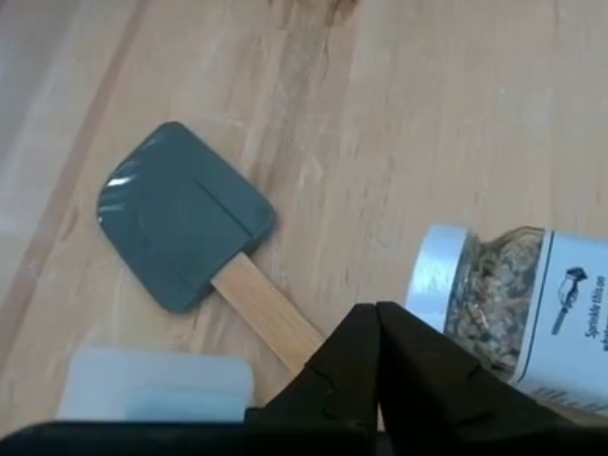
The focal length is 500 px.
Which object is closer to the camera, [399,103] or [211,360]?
[211,360]

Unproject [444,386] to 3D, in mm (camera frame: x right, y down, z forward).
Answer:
(19, 22, 67)

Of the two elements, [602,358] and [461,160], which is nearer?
[602,358]

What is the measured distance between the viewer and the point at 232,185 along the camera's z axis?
22.8 cm

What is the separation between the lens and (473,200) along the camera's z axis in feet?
0.653

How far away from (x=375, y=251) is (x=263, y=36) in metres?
0.141

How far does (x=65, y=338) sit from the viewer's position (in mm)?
226

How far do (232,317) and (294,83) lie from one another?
12.0 centimetres

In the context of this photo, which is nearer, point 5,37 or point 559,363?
point 559,363

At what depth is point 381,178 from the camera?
0.705ft

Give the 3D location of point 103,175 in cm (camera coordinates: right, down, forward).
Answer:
(-10.4, -2.7, 26.2)

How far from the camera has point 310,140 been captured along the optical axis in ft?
0.766

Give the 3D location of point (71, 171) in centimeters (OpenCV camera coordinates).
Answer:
(-12.4, -3.0, 26.9)

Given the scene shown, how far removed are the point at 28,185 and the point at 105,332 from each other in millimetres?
106

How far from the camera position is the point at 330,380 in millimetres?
69

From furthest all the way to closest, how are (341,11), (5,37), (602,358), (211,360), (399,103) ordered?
(5,37) → (341,11) → (399,103) → (211,360) → (602,358)

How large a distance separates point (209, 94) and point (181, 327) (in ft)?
0.406

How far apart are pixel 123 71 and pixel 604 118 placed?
247 millimetres

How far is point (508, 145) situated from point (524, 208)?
0.097ft

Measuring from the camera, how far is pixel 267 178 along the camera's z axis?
0.759 ft

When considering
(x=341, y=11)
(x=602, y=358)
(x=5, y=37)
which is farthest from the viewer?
(x=5, y=37)

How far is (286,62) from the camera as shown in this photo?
25.9 cm

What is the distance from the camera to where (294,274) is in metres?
0.208
